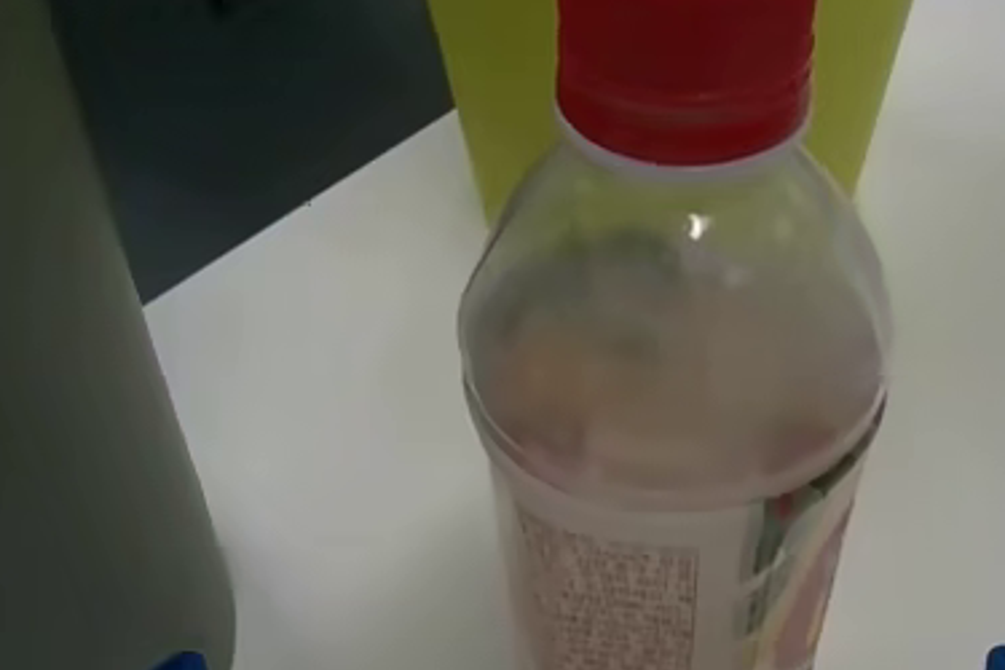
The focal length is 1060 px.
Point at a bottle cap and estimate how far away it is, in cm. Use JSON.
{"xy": [663, 20], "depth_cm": 11.4}
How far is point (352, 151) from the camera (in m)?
1.659
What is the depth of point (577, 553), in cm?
16.2
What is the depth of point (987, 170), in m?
0.436
